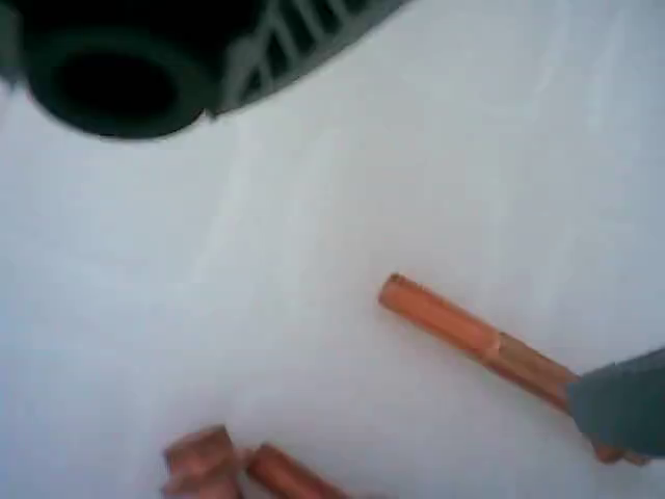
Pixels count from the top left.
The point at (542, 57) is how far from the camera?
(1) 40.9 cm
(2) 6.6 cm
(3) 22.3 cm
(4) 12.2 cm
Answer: (3)
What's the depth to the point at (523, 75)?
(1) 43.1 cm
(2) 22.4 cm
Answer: (2)
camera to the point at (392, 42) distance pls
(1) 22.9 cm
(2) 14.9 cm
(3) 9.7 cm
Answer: (1)
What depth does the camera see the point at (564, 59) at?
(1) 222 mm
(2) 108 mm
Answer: (1)
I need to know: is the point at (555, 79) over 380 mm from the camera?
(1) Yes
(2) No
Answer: (2)
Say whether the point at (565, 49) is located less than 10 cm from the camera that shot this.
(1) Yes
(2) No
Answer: (2)
